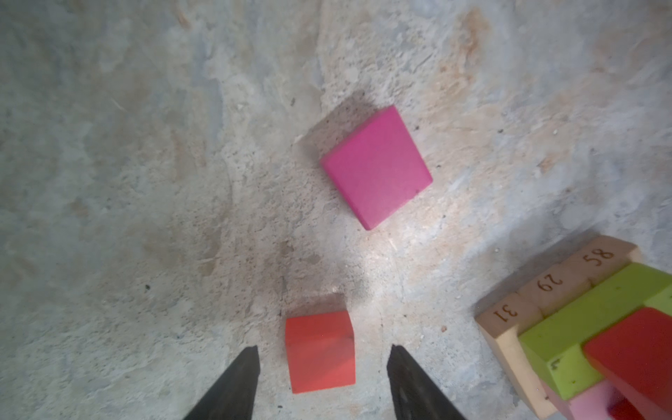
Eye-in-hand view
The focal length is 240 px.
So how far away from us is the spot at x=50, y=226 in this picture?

about 0.090 metres

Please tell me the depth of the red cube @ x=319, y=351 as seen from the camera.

about 0.103 metres

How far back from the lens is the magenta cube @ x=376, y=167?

about 0.081 metres

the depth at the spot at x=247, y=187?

about 0.094 metres

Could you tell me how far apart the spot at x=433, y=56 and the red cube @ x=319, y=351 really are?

about 0.119 metres

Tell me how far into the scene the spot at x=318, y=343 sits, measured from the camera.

about 0.101 metres

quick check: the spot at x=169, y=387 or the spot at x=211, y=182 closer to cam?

the spot at x=211, y=182

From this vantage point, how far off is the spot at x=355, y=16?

about 0.081 metres

